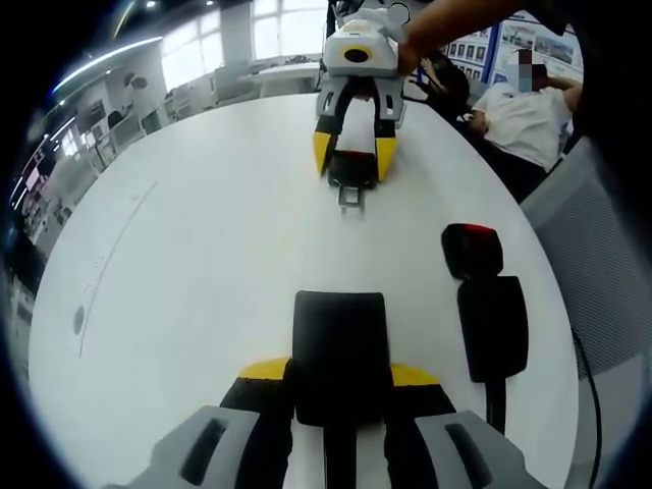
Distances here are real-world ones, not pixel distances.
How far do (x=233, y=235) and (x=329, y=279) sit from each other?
97 mm

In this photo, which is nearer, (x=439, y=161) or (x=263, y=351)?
(x=263, y=351)

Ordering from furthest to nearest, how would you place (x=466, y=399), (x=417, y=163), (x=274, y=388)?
(x=417, y=163), (x=466, y=399), (x=274, y=388)

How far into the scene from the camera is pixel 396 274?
160 mm

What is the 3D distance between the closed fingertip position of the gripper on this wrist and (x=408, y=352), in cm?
4.6

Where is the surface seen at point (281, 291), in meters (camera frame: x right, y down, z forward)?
(-0.037, 0.020, 0.149)

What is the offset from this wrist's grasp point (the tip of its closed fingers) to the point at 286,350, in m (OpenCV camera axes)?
(-0.033, -0.003, 0.010)

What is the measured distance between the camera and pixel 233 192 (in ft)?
0.703

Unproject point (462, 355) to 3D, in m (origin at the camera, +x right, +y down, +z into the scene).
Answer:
(0.090, 0.065, 0.123)

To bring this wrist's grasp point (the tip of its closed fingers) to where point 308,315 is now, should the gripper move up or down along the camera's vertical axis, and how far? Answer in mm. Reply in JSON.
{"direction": "up", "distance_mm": 31}

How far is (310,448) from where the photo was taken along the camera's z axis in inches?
3.58

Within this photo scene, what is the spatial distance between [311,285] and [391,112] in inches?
7.89

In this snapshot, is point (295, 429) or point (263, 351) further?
point (263, 351)

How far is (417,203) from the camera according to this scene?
20.8cm

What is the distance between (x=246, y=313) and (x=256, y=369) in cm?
5.5

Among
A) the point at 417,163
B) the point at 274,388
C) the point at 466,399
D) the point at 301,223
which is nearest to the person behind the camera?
the point at 274,388

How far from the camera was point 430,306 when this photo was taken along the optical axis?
0.476 feet

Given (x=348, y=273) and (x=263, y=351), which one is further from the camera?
(x=348, y=273)

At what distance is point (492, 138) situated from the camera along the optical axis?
25.19 inches

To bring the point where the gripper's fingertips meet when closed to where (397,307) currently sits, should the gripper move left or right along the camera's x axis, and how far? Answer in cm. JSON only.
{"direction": "right", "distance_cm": 4.1}

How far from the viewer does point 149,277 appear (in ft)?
0.492

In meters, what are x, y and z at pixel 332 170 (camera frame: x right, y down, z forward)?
(-0.002, -0.096, 0.210)

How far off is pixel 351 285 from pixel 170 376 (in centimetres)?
15.3

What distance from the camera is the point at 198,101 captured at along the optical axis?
2.437 meters

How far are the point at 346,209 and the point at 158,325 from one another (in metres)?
0.197

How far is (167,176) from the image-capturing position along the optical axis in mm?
250

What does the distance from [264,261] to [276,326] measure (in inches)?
2.15
